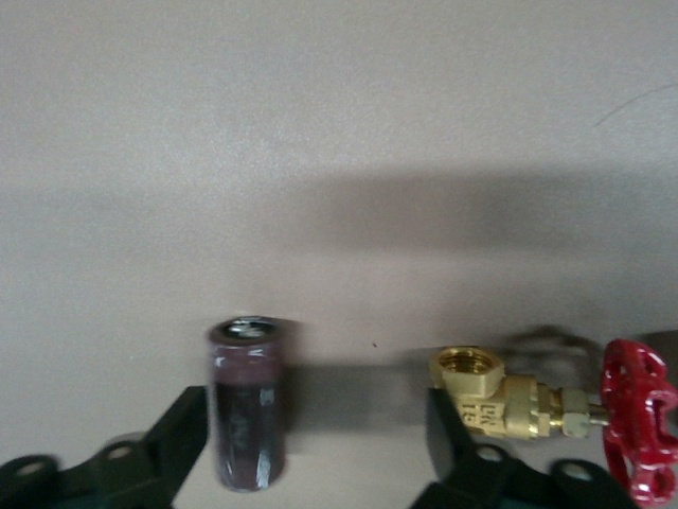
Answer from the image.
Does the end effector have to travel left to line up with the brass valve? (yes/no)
No.
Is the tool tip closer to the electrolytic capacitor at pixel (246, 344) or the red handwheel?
electrolytic capacitor
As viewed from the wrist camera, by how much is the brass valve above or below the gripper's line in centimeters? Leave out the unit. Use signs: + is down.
-1.4
